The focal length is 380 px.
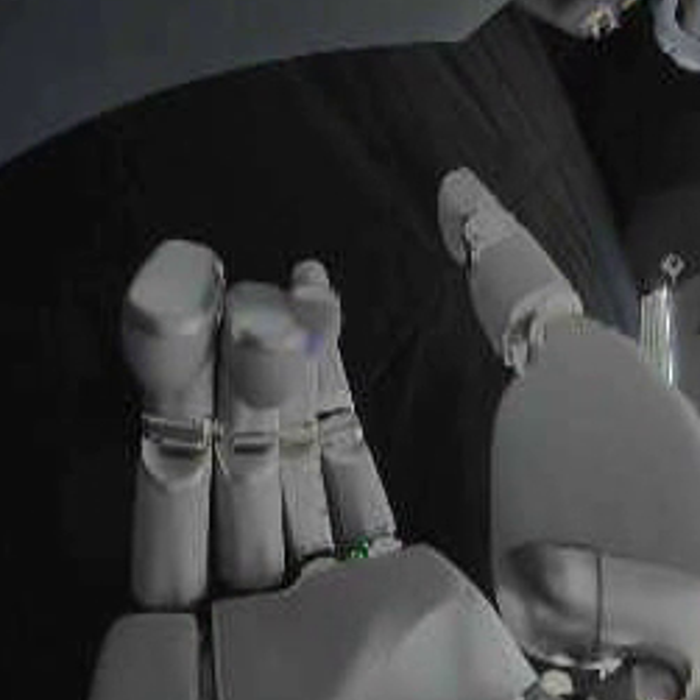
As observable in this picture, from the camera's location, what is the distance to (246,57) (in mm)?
329

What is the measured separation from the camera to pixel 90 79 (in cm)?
20.8

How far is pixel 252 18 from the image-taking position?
0.913 ft

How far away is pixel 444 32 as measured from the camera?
0.600m
